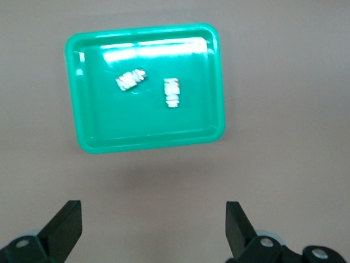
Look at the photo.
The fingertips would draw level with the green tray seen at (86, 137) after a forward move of 0.387m.
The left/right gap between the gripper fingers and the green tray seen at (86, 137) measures 0.178m left.
